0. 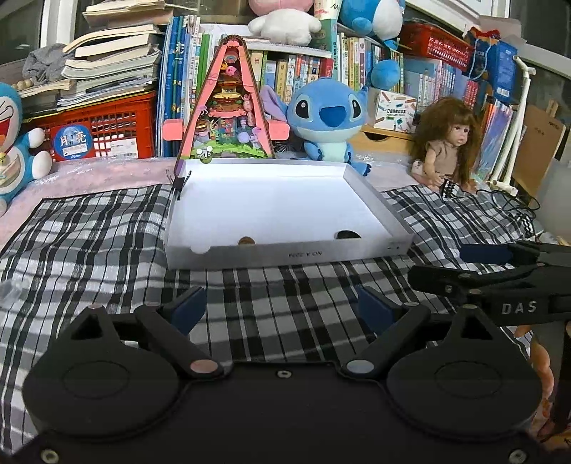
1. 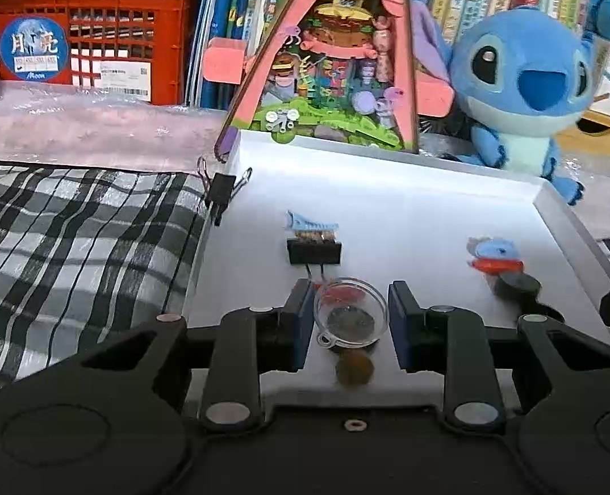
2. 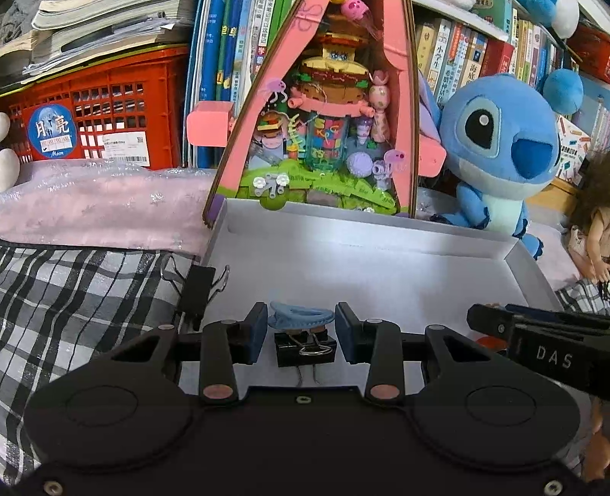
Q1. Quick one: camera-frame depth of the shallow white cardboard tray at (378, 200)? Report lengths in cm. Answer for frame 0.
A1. 39.7 centimeters.

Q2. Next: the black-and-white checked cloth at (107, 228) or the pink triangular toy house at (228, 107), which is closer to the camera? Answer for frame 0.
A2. The black-and-white checked cloth.

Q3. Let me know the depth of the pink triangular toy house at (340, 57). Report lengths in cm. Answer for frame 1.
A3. 31.6 centimeters.

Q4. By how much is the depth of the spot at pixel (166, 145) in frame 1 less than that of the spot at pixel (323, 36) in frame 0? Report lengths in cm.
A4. 14.0 centimeters.

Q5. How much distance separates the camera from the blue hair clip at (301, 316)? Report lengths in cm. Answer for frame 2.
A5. 16.5 centimeters.

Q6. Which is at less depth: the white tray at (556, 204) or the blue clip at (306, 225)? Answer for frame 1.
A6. The blue clip.

